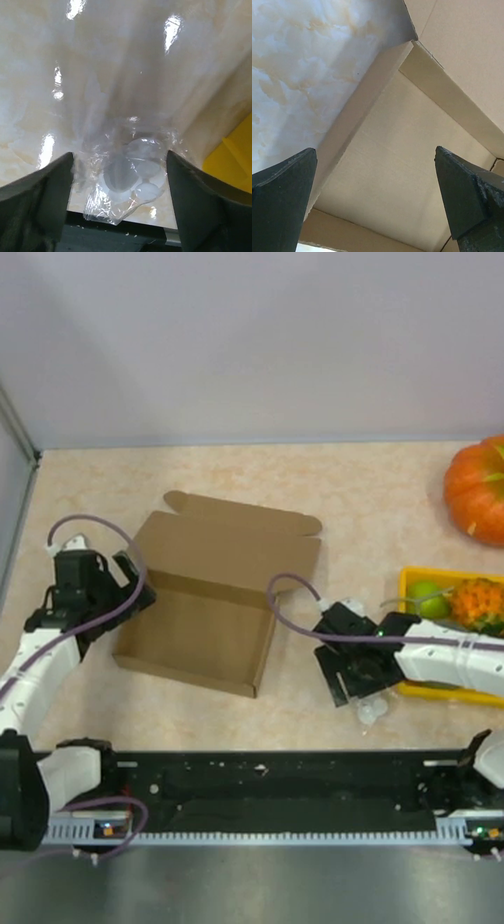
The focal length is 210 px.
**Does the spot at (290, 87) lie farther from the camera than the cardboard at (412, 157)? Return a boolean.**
false

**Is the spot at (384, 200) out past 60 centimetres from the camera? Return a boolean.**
false

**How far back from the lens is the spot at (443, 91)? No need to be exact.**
22 centimetres

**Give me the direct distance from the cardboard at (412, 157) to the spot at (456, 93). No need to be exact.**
10 centimetres

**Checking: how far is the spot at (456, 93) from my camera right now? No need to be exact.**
21 centimetres

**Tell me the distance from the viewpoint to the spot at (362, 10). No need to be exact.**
20 centimetres

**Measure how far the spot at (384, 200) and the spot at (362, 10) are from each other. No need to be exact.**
22 centimetres

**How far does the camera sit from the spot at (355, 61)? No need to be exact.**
21 centimetres

